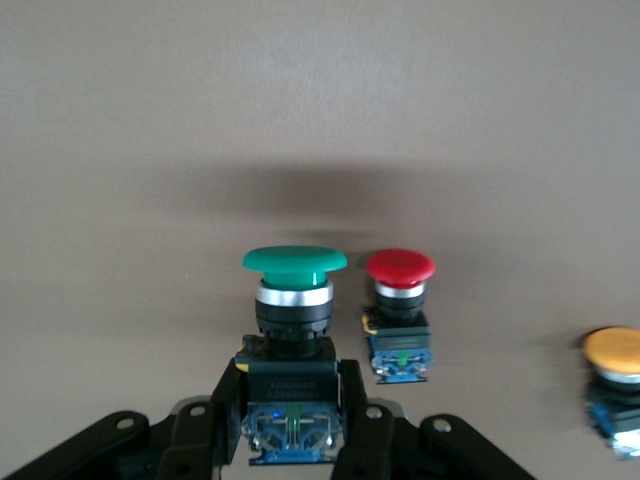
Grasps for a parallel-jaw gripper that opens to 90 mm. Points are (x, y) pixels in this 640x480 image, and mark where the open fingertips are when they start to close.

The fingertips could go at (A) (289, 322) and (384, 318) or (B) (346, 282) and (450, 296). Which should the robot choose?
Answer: B

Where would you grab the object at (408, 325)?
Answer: [[345, 312], [442, 309]]

